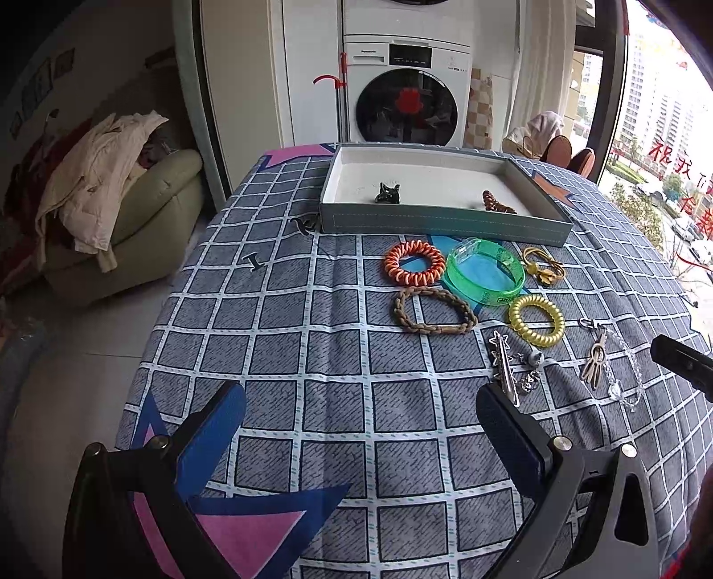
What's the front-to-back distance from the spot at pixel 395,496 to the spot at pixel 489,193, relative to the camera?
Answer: 16.6 cm
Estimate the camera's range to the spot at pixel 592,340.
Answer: 18.1 cm
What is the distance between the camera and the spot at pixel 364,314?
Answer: 20.4 cm
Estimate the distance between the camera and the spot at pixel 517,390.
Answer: 15.9 cm
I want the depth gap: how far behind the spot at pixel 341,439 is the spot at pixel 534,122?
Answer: 61.7 cm
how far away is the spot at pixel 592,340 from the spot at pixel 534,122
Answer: 108.5 cm
